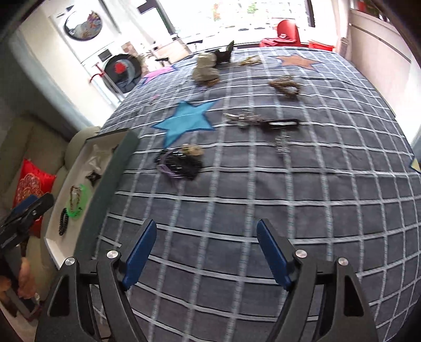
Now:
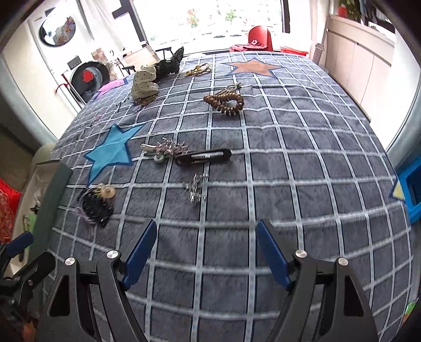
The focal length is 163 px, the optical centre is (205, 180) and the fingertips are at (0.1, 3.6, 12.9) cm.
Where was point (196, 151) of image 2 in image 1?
[274, 120]
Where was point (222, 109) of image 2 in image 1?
[284, 93]
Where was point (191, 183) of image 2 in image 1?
[274, 142]
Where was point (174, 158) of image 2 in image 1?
[255, 125]
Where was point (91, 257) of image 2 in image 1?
[177, 209]
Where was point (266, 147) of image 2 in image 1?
[322, 122]
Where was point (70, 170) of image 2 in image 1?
[137, 139]
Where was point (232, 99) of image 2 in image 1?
[291, 86]
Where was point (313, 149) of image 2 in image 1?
[353, 126]
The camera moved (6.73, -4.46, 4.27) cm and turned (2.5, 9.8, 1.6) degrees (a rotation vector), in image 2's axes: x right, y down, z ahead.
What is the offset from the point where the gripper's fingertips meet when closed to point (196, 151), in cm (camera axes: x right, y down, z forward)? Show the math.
In image 1: (274, 120)
Lens distortion: too large to triangulate
Estimated depth ≈ 16.9 cm
Right of the camera = (x − centre x) × depth / focal length = (196 − 205) × 16.9 / 163 = -0.9 cm
Down from the camera = (y − centre y) × depth / focal length = (151 − 180) × 16.9 / 163 = -3.0 cm
From the fingertips = (right, down, depth) − fingertips = (-0.9, -3.0, 16.9) − (0.1, 3.6, 12.9) = (-1.0, -6.6, 4.0) cm
If I closed now, would that point be between the fingertips? no
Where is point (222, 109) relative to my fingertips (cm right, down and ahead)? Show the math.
In image 1: (284, 93)
Lens distortion: too large to triangulate
Estimated depth ≈ 20.3 cm
Right of the camera ≈ 2.2 cm
Down from the camera ≈ -9.5 cm
From the fingertips = (right, down, depth) − fingertips = (2.2, -9.5, 20.3) − (0.1, 3.6, 12.9) = (2.1, -13.1, 7.4) cm
If I closed now, would that point be between the fingertips? no
